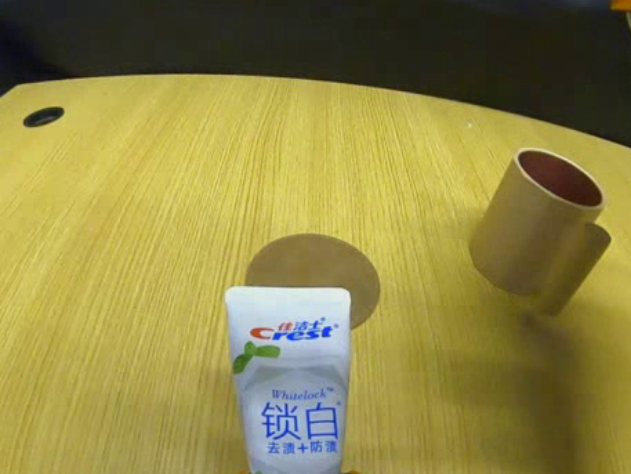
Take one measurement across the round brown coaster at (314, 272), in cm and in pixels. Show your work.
True span ≈ 9.0 cm
Opposite edges: (260, 248), (379, 296)
Apparent span = √((379 − 260)² + (296 − 248)²) = 128 px
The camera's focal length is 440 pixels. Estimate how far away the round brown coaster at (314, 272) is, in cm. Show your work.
Distance from the camera = focal length × true span ÷ apparent span = 440 × 9.0 ÷ 128 = 30.9 cm
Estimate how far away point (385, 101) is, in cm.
49.8
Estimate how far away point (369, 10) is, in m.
0.419
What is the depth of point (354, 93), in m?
0.504
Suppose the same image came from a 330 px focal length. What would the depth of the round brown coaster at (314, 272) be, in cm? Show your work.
Distance from the camera = focal length × true span ÷ apparent span = 330 × 9.0 ÷ 128 = 23.2 cm
